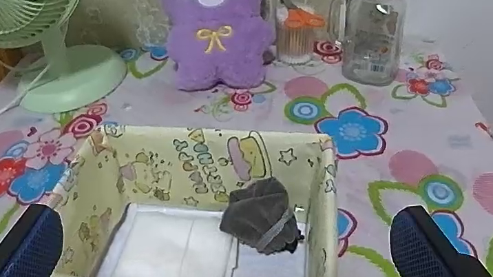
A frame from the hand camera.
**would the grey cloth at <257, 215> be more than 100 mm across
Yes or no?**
no

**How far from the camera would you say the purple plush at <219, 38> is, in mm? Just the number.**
540

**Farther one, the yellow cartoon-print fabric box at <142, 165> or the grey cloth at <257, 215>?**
yellow cartoon-print fabric box

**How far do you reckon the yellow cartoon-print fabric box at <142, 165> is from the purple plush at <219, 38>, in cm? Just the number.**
23.3

